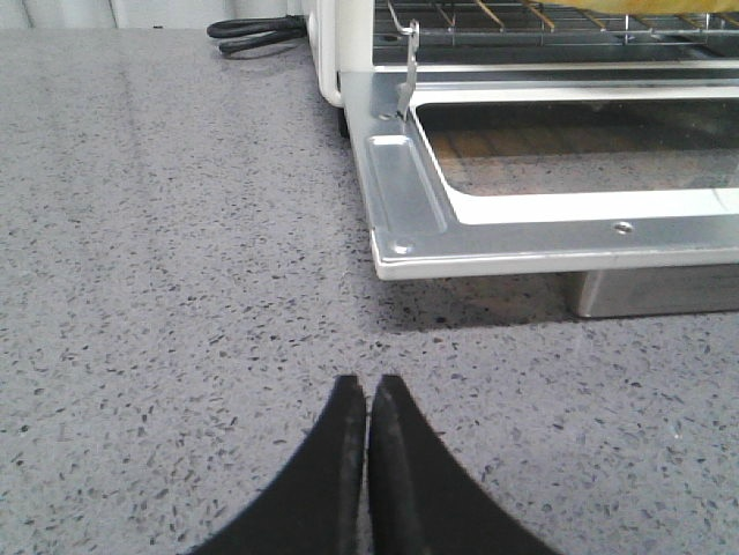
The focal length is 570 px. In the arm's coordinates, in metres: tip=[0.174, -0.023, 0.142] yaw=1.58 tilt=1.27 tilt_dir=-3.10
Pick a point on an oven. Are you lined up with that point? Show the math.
Oven: pixel (491, 185)
Spot straight below the gripper: (380, 520)
Gap right in the image ≈ 0.058 m
Gap up in the image ≈ 0.173 m
Image right, in the arm's axes = (cos(yaw), sin(yaw)) = (cos(1.58), sin(1.58)) = (-0.009, 1.000)
Image up, in the arm's axes = (-sin(yaw), cos(yaw)) = (-1.000, -0.009)
Move = gap right · image right + gap up · image up = 0.058 · (-0.009, 1.000) + 0.173 · (-1.000, -0.009) = (-0.174, 0.056) m
Target = tip + move = (0.174, -0.023) + (-0.174, 0.056) = (0.000, 0.033) m
Distance to move = √((-0.174)² + 0.056²) = 0.183 m
Lined up (within 0.02 m)? 0.183 ≥ 0.02, so no
